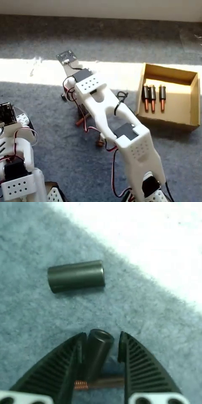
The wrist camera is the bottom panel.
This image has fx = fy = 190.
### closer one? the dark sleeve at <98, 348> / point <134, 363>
point <134, 363>

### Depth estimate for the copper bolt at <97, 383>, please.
14.2 cm

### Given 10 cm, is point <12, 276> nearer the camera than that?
no

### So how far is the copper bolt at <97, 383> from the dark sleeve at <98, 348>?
3.9 cm

